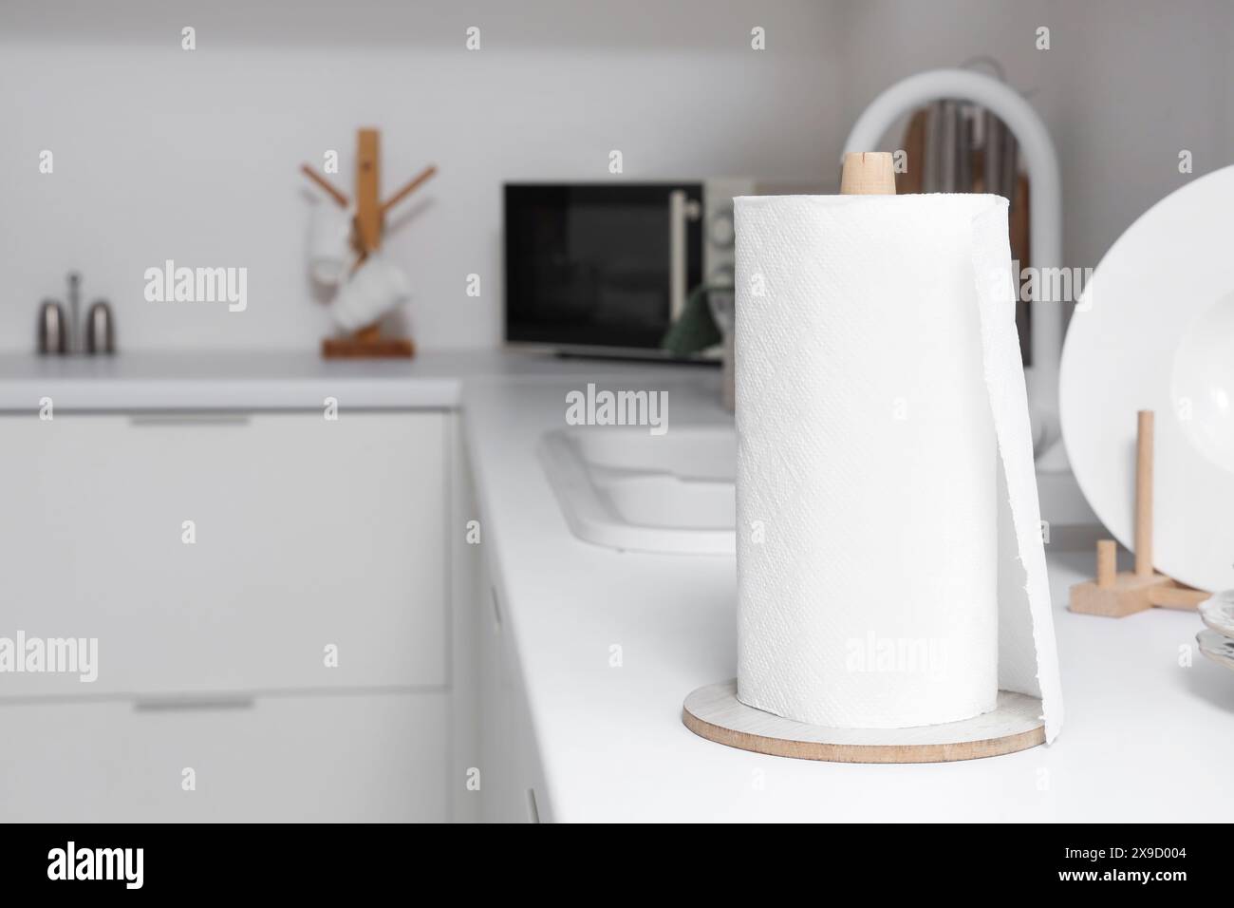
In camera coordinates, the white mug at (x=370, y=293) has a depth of 2.93 meters.
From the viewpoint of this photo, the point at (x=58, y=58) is 3.02 meters away.
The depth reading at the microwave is 2.81 meters.
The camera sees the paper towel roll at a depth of 1.20 meters.
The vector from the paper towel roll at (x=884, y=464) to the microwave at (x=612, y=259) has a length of 1.63 meters.
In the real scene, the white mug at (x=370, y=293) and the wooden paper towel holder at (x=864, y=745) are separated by 1.83 meters, point to point.
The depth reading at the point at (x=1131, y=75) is 2.04 meters.
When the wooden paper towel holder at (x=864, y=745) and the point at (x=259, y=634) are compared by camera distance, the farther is the point at (x=259, y=634).
